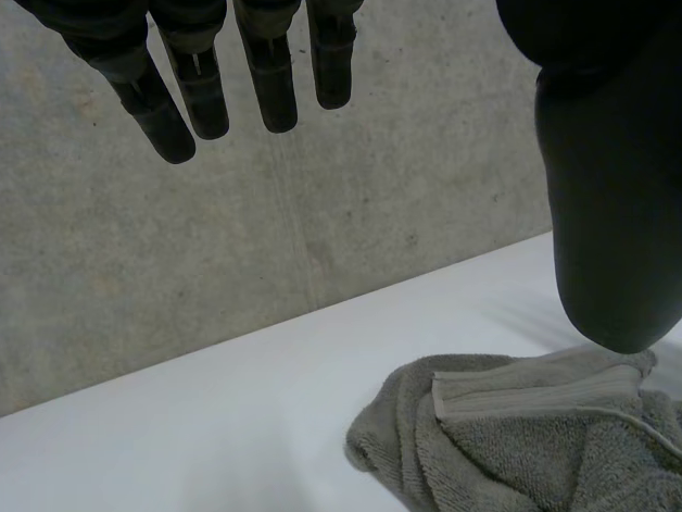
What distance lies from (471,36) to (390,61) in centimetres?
17.1

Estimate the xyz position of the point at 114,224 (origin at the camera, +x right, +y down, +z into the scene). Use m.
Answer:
(-0.333, -0.046, 0.627)

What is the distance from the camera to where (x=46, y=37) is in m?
0.554

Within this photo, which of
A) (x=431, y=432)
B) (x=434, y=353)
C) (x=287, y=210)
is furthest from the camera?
(x=287, y=210)

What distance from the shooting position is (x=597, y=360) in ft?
1.242

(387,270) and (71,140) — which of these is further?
(387,270)

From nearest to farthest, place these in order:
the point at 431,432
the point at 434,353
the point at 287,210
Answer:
the point at 431,432
the point at 434,353
the point at 287,210

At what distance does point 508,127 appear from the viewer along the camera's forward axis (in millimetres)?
830

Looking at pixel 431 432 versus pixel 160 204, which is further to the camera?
pixel 160 204

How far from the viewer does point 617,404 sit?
11.12 inches

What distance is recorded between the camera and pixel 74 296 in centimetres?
62.7

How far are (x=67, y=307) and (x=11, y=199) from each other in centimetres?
16.6

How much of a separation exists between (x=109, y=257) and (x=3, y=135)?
0.202m

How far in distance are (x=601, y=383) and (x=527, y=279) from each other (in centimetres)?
41.8

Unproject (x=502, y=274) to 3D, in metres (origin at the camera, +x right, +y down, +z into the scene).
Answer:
(0.285, 0.033, 0.750)

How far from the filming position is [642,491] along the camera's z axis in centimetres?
24.7

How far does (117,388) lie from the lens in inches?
24.72

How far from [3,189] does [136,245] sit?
177mm

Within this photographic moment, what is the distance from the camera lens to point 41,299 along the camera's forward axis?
2.010ft

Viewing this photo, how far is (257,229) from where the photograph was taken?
70.2 cm

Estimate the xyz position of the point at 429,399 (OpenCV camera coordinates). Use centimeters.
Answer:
(7.9, 12.9, 38.0)

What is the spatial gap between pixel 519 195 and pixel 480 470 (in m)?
0.682

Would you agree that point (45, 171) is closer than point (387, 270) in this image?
Yes
